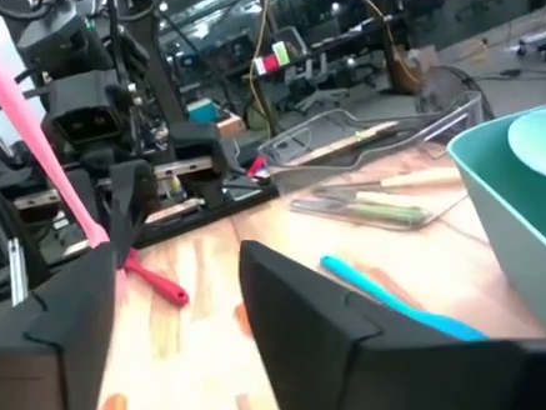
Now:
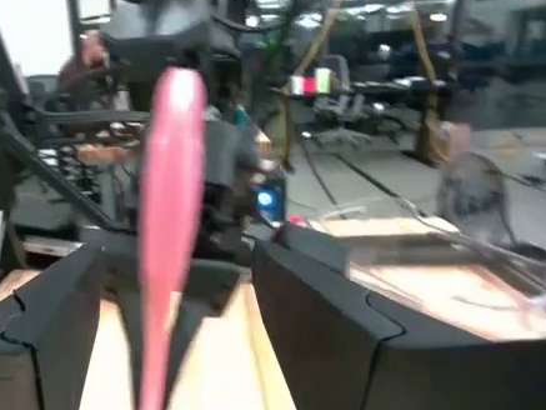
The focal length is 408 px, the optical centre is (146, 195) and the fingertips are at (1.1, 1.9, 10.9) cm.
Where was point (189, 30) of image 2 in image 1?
[68, 23]
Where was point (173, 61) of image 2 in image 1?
[65, 47]
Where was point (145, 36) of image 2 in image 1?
[44, 37]
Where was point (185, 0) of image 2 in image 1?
[66, 8]
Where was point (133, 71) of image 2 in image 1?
[45, 64]
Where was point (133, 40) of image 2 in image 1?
[37, 43]
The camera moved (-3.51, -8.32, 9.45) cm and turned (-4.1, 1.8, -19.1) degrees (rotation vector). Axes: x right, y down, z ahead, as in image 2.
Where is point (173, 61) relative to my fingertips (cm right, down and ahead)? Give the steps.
In image 1: (65, 47)
Lens distortion: small
Without the rotation = (65, 47) rotated by (4.1, -1.8, 19.1) degrees = (109, -9)
Shift in y = -9 − 61 = -70 px
Pixels from centre = -9 − 195 = -204 px
Depth = (focal length × move down − pixels from centre × move ahead) ÷ shift = (408 × (-8.32) − (-204) × 9.45) ÷ (-70) = (-3394.56 − (-1927.8)) ÷ (-70) = -1466.76 ÷ (-70) = 21.0 cm
Right of the camera = (x − centre x) × depth ÷ focal length = (173 − 146) × 21.0 ÷ 408 = 1.4 cm
Down from the camera = (y − centre y) × depth ÷ focal length = (61 − 195) × 21.0 ÷ 408 = -6.9 cm
From the fingertips = (right, down, depth) − fingertips = (1.4, -6.9, 21.0) − (1.1, 1.9, 10.9) = (0.3, -8.8, 10.1) cm
Between the fingers? no
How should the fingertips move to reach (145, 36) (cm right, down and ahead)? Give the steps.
In image 1: (44, 37)
Lens distortion: small
Without the rotation = (44, 37) rotated by (4.1, -1.8, 19.1) degrees = (92, -26)
Shift in y = -26 − 36 = -62 px
Pixels from centre = -26 − 195 = -221 px
Depth = (focal length × move down − pixels from centre × move ahead) ÷ shift = (408 × (-8.32) − (-221) × 9.45) ÷ (-62) = (-3394.56 − (-2088.45)) ÷ (-62) = -1306.11 ÷ (-62) = 21.1 cm
Right of the camera = (x − centre x) × depth ÷ focal length = (145 − 146) × 21.1 ÷ 408 = -0.1 cm
Down from the camera = (y − centre y) × depth ÷ focal length = (36 − 195) × 21.1 ÷ 408 = -8.2 cm
From the fingertips = (right, down, depth) − fingertips = (-0.1, -8.2, 21.1) − (1.1, 1.9, 10.9) = (-1.2, -10.1, 10.2) cm
Between the fingers? no
